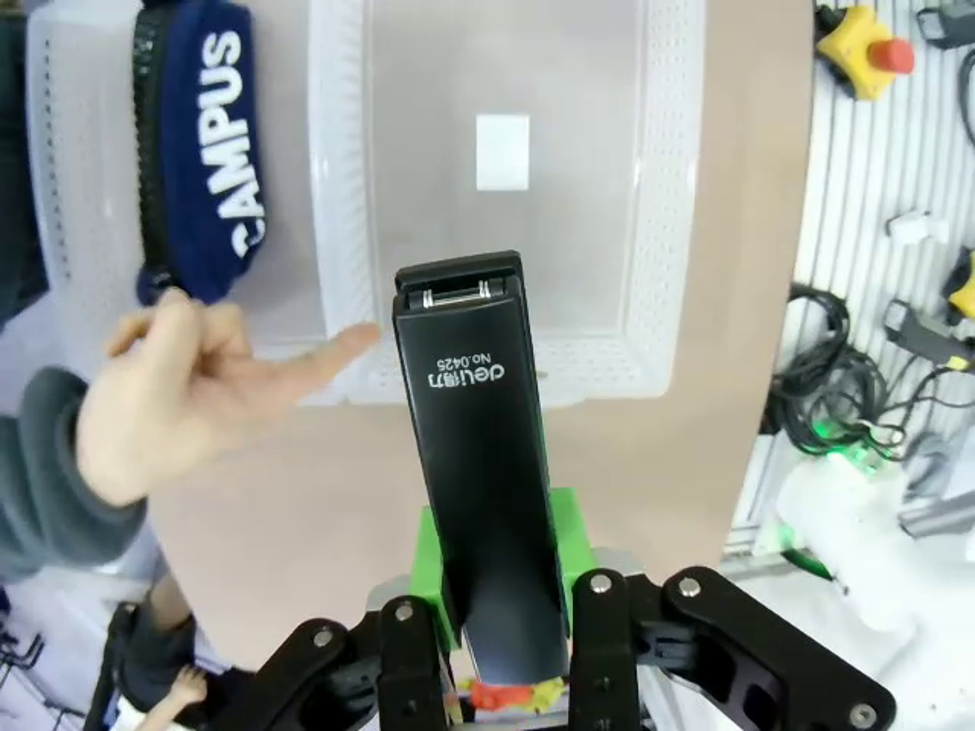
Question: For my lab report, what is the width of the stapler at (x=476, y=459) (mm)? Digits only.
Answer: 26

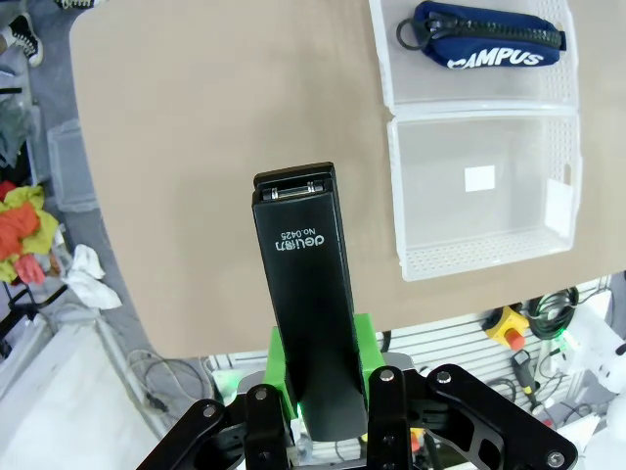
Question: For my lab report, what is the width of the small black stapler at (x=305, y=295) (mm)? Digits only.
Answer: 27

